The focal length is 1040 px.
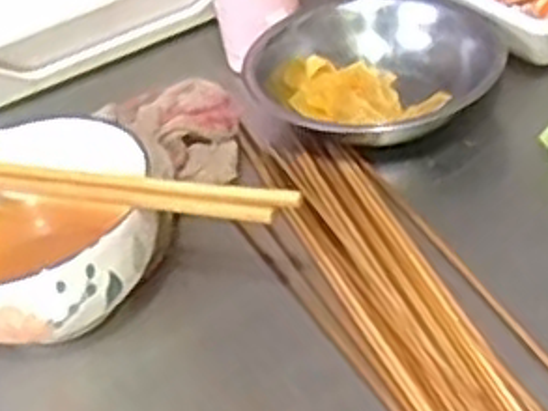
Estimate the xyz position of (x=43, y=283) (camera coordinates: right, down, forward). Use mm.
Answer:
(-105, 35, 507)

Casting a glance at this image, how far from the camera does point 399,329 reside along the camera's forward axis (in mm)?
528

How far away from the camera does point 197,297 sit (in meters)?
0.584

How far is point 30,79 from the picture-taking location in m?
0.746

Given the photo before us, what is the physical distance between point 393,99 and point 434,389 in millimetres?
249

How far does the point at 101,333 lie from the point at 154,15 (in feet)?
0.857

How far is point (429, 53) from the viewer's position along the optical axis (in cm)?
68.9

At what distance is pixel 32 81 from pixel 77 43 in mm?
43

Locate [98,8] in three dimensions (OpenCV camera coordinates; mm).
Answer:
(-120, -136, 733)

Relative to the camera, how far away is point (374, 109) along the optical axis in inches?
26.42

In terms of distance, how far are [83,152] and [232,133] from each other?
0.126m

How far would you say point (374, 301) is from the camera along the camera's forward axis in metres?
0.546

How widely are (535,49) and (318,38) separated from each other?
14.5cm

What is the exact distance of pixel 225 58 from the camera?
770 millimetres

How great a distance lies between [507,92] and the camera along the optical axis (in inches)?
27.56

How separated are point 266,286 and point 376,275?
61mm

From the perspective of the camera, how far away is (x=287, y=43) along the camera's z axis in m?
0.677

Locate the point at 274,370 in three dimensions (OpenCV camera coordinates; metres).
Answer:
(0.001, 0.082, 0.531)
